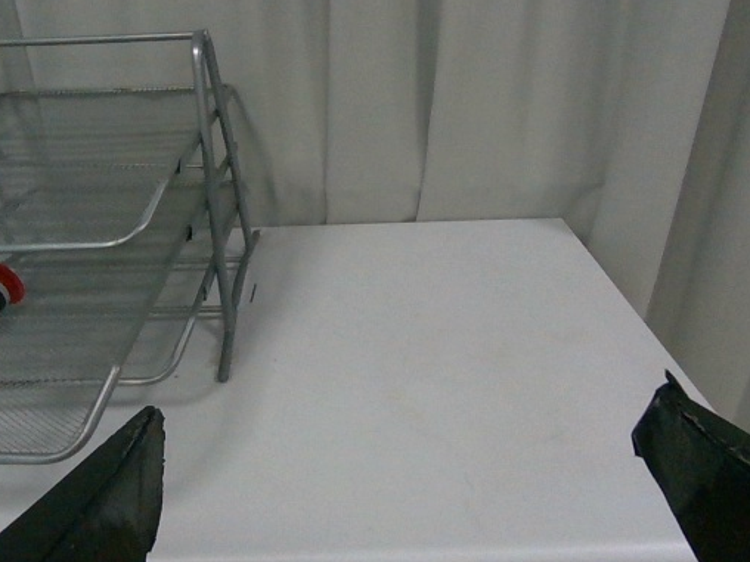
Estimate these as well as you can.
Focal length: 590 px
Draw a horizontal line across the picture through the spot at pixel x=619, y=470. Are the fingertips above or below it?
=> In the picture, the fingertips are above the spot at pixel x=619, y=470.
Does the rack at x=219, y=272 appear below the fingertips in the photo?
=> No.
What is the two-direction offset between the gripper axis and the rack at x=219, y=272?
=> The alignment correction needed for the rack at x=219, y=272 in the tool frame is 11.2 cm left and 18.9 cm down.
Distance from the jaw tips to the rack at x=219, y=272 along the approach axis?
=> The axial distance from the jaws to the rack at x=219, y=272 is 38.0 cm.
